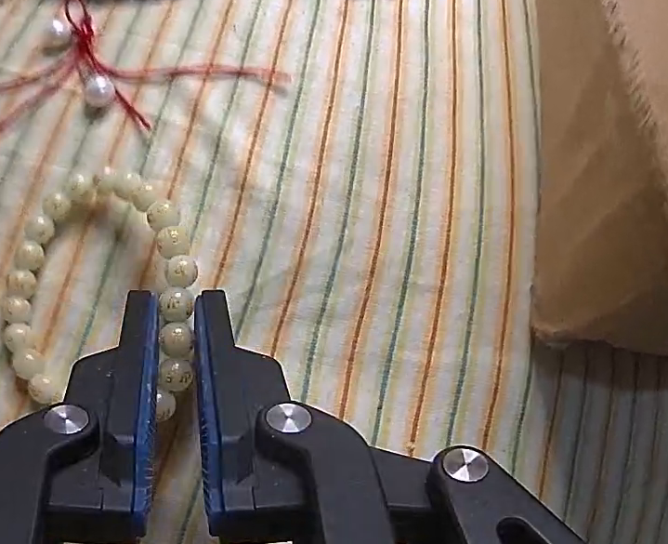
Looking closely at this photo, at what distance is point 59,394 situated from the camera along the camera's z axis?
0.121 metres

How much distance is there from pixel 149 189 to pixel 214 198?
0.055ft

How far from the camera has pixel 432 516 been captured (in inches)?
3.06

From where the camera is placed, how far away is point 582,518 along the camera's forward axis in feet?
0.434

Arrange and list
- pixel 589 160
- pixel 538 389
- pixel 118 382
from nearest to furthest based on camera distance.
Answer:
pixel 118 382 < pixel 589 160 < pixel 538 389

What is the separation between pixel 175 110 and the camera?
148 mm

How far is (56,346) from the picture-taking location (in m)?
0.125

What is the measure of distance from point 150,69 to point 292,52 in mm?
42

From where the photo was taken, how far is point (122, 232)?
136mm

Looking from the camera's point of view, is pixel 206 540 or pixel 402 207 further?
pixel 402 207

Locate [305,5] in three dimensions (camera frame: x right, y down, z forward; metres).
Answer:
(-0.006, -0.082, 0.166)

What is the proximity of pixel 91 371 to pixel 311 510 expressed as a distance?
4.6 centimetres

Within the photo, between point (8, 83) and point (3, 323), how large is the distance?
74 mm

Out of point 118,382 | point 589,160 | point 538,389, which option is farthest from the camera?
point 538,389

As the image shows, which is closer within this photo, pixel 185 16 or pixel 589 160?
pixel 589 160

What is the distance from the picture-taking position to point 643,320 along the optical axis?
0.352 feet

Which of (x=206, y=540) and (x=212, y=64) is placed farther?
(x=212, y=64)

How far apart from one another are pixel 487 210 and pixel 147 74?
0.103 metres

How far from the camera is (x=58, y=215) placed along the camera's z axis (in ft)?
0.437

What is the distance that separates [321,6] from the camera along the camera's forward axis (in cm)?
16.6

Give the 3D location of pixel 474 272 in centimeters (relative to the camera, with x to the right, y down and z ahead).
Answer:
(3.7, 0.1, 14.7)

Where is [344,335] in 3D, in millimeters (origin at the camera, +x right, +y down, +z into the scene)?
(3, 15, 138)

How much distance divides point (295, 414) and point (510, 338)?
76mm
